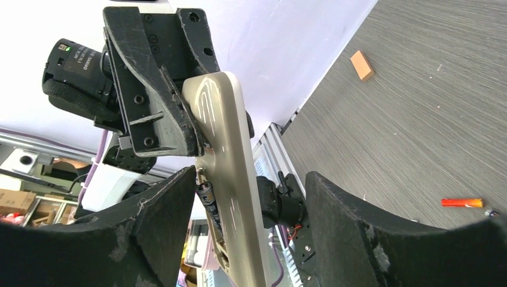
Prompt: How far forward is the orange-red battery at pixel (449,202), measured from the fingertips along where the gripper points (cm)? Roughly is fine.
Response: 7

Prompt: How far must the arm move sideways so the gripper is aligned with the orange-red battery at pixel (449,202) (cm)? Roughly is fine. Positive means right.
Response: +25

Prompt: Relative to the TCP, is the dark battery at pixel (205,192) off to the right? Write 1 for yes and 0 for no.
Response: 0

